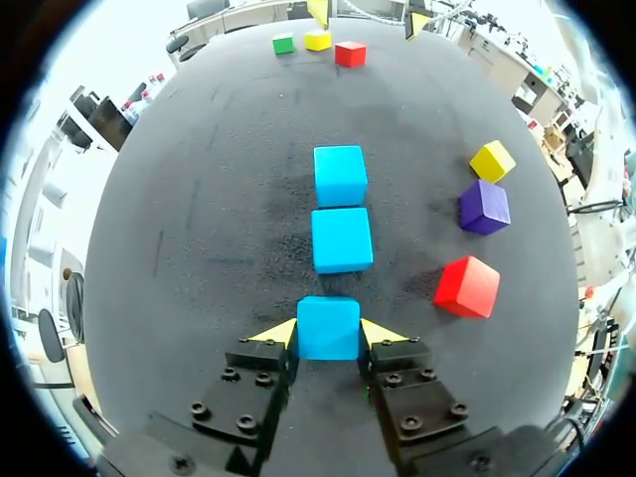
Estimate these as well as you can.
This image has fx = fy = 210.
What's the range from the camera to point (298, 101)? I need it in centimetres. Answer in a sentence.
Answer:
The camera's distance to point (298, 101) comes out to 17.8 cm.
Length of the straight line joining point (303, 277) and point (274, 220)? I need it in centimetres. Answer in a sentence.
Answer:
Between point (303, 277) and point (274, 220), the distance is 4.5 cm.
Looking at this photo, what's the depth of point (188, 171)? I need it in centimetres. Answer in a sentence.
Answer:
From the lens, point (188, 171) is about 15.7 cm away.
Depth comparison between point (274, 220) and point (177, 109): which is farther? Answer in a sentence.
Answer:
Of the two, point (274, 220) and point (177, 109), the farther is point (177, 109).
